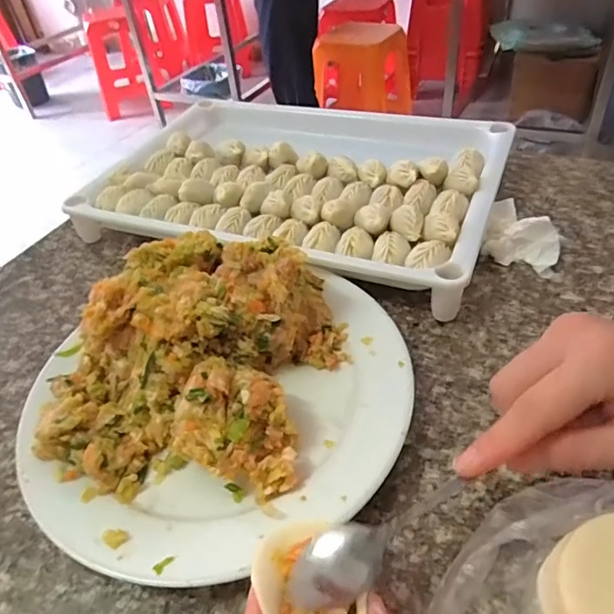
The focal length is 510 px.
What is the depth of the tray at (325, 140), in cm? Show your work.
Edge pixels: (67, 197), (467, 286)
Actual span ≈ 41.0 cm
Span in pixels = sqrt((467 - 67)^2 + (286 - 197)^2) = 410 px
Distance = focal length * actual span / span in pixels = 510 * 41.0 / 410 = 51.0 cm
